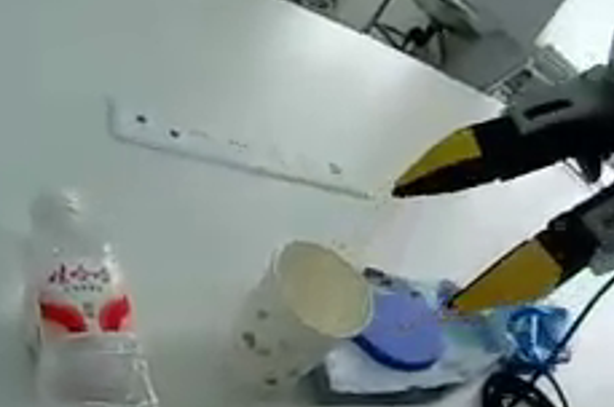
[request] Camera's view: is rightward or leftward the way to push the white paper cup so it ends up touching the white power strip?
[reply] leftward
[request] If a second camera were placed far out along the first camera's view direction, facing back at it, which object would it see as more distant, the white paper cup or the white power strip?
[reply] the white paper cup
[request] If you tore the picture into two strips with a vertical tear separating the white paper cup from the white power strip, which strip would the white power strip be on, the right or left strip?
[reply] left
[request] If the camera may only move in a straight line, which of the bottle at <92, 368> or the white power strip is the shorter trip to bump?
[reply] the bottle
